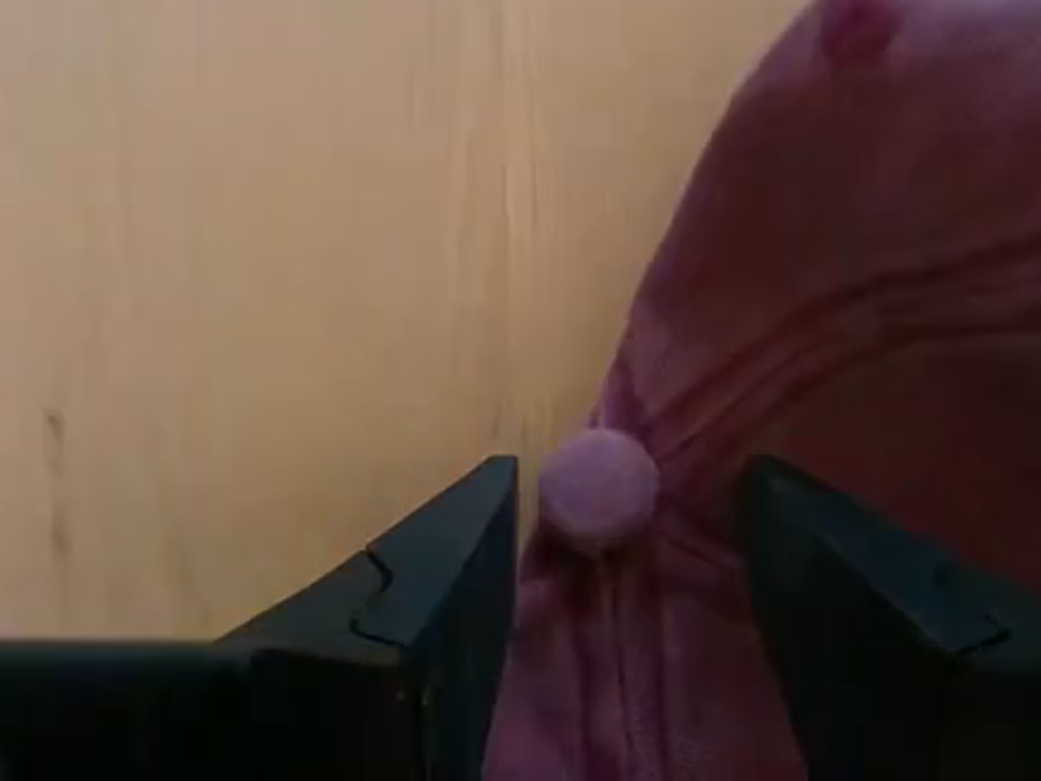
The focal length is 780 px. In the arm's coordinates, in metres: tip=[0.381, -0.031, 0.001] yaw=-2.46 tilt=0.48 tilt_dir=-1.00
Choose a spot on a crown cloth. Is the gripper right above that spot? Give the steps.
Crown cloth: pixel (580, 638)
Going straight down, the gripper lands at: (636, 491)
Gap right in the image ~ -0.009 m
Gap up in the image ~ -0.020 m
Image right, in the arm's axes = (cos(yaw), sin(yaw)) = (cos(-2.46), sin(-2.46)) = (-0.777, -0.630)
Image up, in the arm's axes = (-sin(yaw), cos(yaw)) = (0.630, -0.777)
Move = gap right * image right + gap up * image up = -0.009 * (-0.777, -0.630) + (-0.020) * (0.630, -0.777) = (-0.006, 0.021) m
Goal = tip + move = (0.381, -0.031) + (-0.006, 0.021) = (0.375, -0.010) m
Length of the move = sqrt((-0.006)**2 + 0.021**2) = 0.022 m
Lined up (within 0.02 m)? 0.022 >= 0.02, so no
